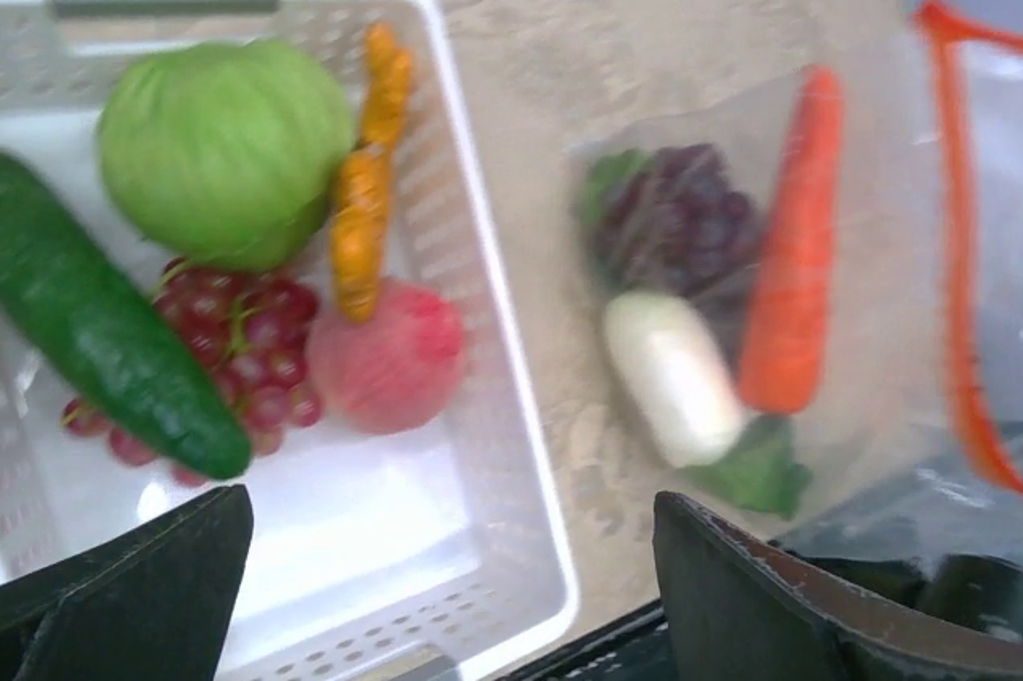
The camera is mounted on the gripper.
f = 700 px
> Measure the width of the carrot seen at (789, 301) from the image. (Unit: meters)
Looks like 0.034 m.
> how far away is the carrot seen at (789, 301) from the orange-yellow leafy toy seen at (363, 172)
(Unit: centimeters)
About 22.4 cm, straight-line.
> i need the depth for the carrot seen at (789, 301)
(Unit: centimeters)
Roughly 35.3 cm.
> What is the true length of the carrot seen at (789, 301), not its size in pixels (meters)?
Estimated 0.172 m.
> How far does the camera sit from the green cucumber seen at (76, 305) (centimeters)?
25.0 cm.
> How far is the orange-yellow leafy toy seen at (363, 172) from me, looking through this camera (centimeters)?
Around 26.1 cm.
